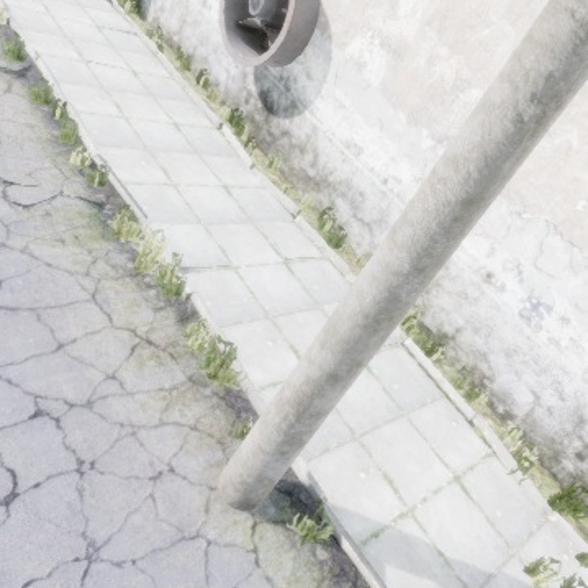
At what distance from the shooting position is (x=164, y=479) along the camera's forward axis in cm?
489

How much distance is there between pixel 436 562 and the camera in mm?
5482

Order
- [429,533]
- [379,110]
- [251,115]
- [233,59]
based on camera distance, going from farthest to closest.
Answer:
[251,115] > [233,59] > [379,110] > [429,533]

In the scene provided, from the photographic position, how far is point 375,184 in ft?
29.4

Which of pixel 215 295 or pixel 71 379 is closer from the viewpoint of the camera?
pixel 71 379

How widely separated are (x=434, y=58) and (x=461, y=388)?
5.03 metres

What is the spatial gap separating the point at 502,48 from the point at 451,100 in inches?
37.7

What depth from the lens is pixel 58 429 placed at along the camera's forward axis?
15.7 ft

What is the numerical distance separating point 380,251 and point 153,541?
10.2 feet

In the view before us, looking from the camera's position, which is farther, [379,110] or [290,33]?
[290,33]

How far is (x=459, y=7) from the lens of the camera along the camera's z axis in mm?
7513

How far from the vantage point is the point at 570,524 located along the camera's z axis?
22.3ft

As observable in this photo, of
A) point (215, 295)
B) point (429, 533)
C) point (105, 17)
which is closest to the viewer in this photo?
point (429, 533)

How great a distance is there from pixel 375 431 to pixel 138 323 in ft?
10.4

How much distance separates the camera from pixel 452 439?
7.01 m

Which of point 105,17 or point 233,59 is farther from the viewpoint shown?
point 105,17

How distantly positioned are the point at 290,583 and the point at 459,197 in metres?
3.70

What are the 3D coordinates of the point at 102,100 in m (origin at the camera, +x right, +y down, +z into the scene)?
(-3.47, -3.53, 9.63)

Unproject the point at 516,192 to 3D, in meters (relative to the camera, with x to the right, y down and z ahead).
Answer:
(3.12, -1.42, 7.22)

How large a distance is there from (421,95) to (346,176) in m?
1.93

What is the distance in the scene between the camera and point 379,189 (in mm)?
8928

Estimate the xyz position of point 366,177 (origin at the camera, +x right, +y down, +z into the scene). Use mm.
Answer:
(1276, -2037, 9105)

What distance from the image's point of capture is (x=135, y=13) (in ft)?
45.4
